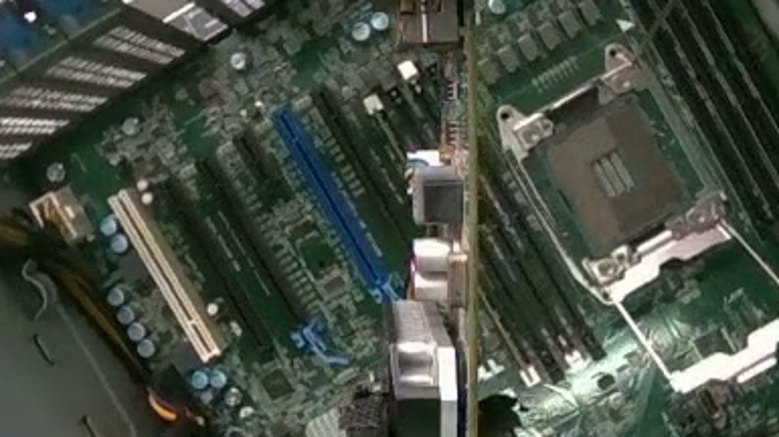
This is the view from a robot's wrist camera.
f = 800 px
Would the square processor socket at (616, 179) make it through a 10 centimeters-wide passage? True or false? true
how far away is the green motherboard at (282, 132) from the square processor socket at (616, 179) approx. 15.2 centimeters
